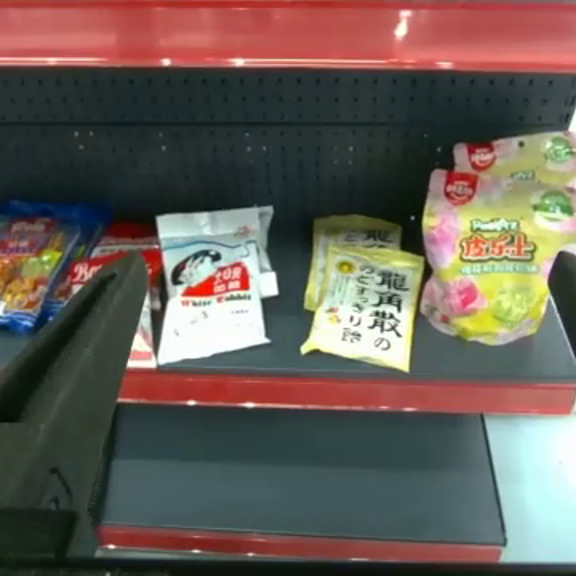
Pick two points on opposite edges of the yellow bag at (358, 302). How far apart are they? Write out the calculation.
Real span ≈ 12.1 cm
Opposite edges: (321, 296), (414, 313)
Span in the image = √((414 − 321)² + (313 − 296)²) = 95 px
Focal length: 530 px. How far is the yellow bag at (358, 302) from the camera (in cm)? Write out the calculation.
Depth = focal length × real span ÷ span in the image = 530 × 12.1 ÷ 95 = 67.5 cm
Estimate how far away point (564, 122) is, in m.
0.716
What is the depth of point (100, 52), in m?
0.348
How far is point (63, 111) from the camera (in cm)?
73.2
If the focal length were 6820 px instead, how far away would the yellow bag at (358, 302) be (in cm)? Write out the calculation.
Depth = focal length × real span ÷ span in the image = 6820 × 12.1 ÷ 95 = 868.7 cm
